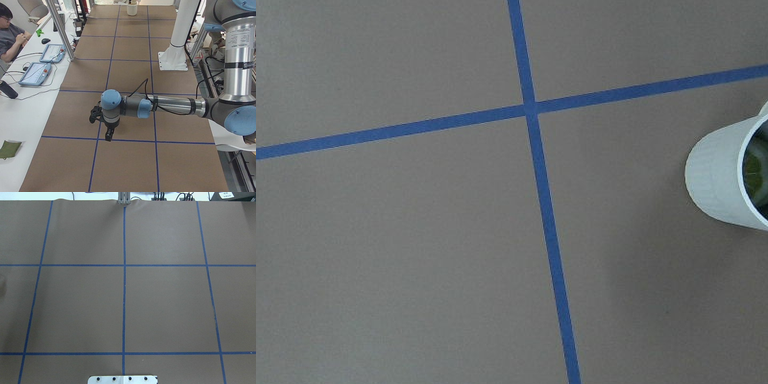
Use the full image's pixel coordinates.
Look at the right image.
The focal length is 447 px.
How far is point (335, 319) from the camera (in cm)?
37.4
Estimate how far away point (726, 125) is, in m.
0.367
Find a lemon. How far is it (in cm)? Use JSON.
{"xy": [756, 172], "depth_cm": 34.5}
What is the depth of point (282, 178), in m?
0.379
